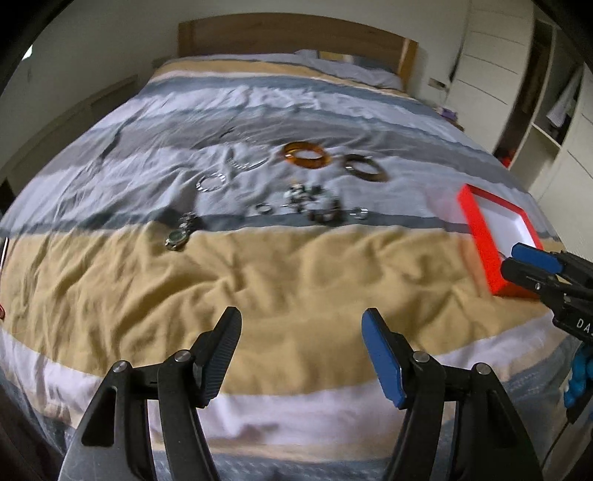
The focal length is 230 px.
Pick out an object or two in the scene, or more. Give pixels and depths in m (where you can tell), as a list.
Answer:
- amber bangle (307, 155)
- brown bangle (367, 168)
- watch (179, 231): 0.228 m
- bed (297, 281): 0.207 m

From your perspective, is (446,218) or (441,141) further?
(441,141)

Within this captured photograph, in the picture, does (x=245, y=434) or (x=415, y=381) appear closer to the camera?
(x=415, y=381)

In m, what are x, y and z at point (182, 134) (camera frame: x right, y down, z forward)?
(-0.246, -0.243, 0.378)

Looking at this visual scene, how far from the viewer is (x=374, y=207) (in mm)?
293

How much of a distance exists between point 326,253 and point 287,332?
0.323 ft

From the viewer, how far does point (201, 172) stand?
0.975 feet

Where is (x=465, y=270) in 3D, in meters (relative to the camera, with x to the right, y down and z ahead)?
(0.212, 0.024, 0.241)

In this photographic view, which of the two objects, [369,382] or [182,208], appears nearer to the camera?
[369,382]

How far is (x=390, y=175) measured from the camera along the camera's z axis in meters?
0.363

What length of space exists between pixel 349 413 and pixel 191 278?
0.577ft

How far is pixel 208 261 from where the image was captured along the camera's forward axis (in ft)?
0.683

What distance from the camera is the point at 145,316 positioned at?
16.4 centimetres

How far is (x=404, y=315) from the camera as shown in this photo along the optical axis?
0.182 metres

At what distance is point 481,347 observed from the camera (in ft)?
0.589

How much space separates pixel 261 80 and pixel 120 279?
1.066 meters

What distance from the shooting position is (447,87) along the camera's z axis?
1.384 m

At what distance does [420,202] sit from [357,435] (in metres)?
0.330
